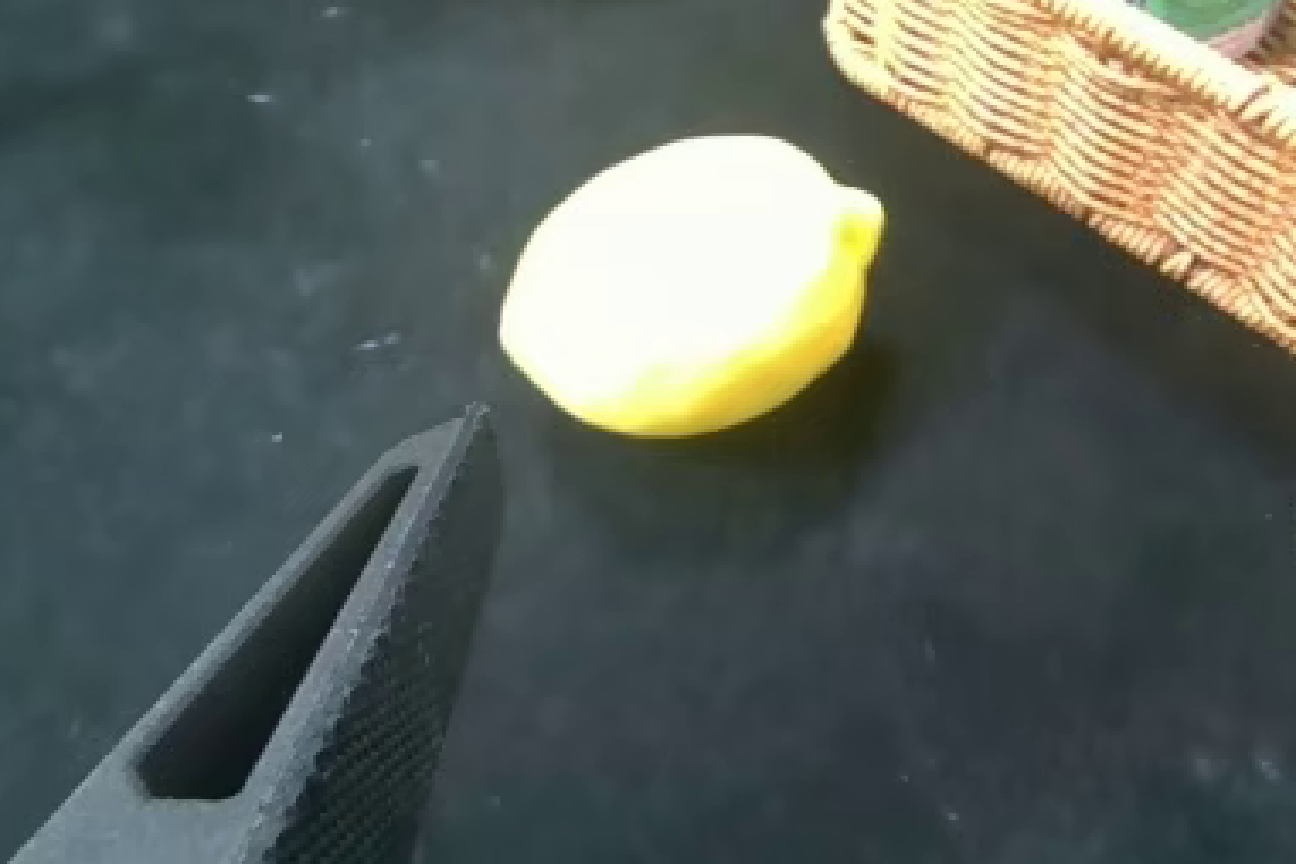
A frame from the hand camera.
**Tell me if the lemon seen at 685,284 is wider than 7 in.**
no

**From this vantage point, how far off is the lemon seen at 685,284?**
9.4 in

